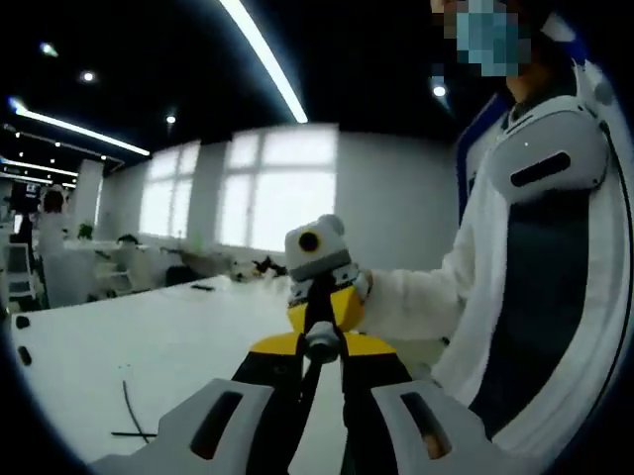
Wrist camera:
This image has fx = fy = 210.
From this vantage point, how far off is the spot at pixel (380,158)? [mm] Estimated at 2372 millimeters.
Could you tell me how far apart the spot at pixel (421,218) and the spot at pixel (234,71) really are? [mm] Best guess: 2830 millimeters.
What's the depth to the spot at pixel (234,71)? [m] About 1.686 meters from the camera.
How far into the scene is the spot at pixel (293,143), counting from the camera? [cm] About 256.3 centimeters.
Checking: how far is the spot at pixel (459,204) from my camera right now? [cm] The depth is 212.8 centimeters.
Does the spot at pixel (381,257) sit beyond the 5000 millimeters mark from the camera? No.
